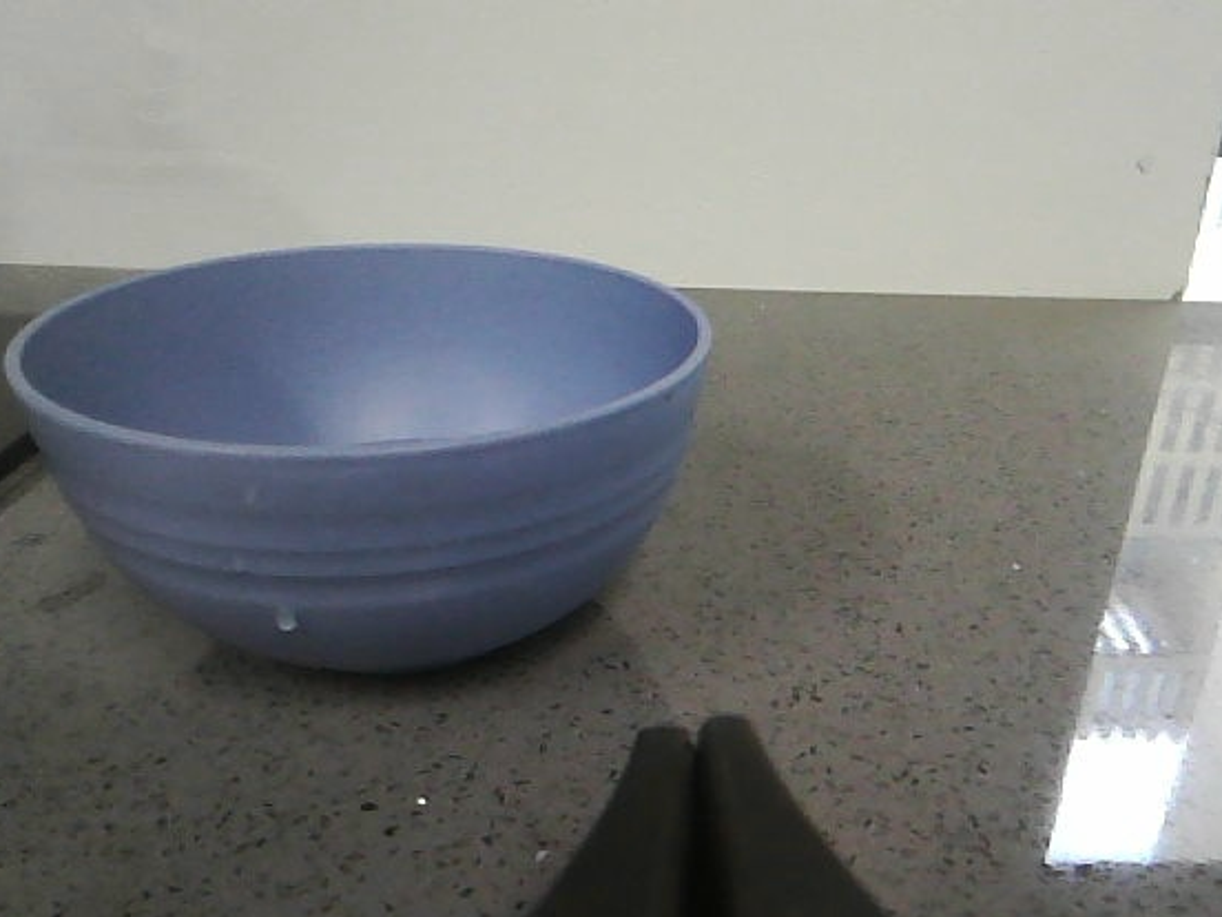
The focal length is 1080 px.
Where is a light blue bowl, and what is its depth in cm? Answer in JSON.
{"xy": [370, 459], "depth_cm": 18.4}
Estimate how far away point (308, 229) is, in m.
0.54
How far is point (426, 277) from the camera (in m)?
0.32
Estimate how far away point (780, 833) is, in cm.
8.9
